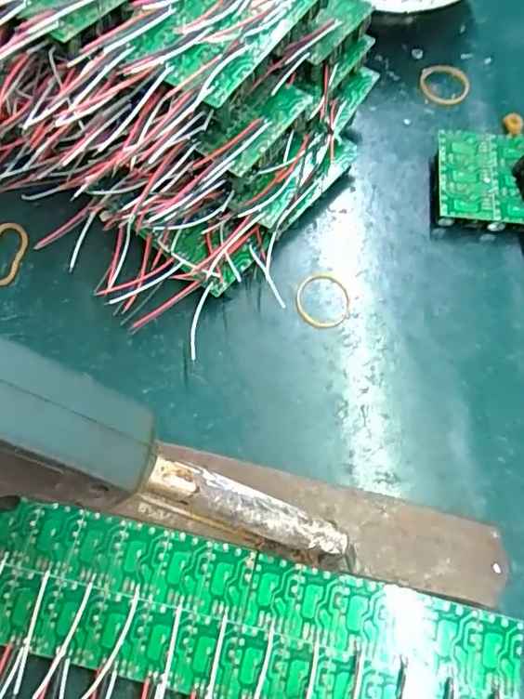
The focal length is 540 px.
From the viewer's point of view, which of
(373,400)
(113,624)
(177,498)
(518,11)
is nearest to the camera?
(177,498)

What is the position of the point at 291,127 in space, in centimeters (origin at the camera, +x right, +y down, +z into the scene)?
(1.4, -10.4, 25.2)

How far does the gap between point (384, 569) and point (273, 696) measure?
0.065 metres

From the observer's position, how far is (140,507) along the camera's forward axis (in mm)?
230

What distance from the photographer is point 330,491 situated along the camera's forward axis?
0.765 ft

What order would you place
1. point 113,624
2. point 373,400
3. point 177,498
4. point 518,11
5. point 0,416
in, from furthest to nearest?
1. point 518,11
2. point 373,400
3. point 113,624
4. point 177,498
5. point 0,416

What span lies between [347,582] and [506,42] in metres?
0.329

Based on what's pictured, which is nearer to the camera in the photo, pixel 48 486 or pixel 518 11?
pixel 48 486

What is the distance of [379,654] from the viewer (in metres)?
0.216

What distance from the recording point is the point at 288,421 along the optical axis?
259mm

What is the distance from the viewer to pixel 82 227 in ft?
0.921

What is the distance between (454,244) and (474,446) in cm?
10.8

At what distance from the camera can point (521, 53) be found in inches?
12.93

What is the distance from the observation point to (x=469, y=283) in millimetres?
284

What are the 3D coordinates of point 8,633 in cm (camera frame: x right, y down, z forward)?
(-10.1, 11.3, 21.5)

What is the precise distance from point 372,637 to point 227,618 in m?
0.059

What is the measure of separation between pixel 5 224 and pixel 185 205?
0.106 m

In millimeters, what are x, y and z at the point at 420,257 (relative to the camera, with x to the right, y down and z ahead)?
(85, -50, 289)

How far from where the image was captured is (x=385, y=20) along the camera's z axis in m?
0.302

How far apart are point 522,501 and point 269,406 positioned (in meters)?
0.125

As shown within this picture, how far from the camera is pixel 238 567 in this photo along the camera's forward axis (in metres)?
0.224

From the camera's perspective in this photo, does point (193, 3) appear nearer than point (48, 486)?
No

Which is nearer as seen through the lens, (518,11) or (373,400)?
(373,400)
